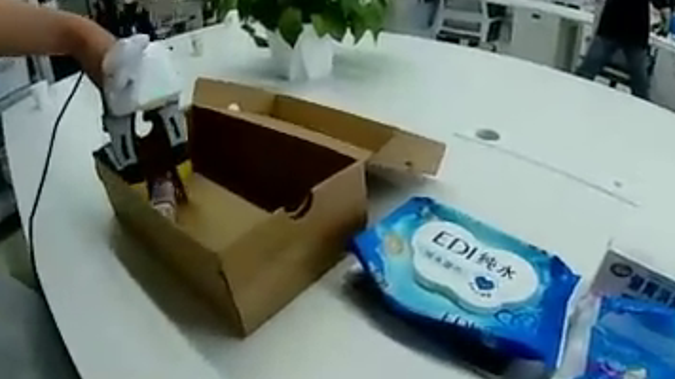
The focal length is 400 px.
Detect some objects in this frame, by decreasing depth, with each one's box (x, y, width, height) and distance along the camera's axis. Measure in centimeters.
1. brown cardboard box: [95, 80, 349, 255], 42.9 cm
2. blue wet wipes pack: [353, 197, 225, 173], 31.0 cm

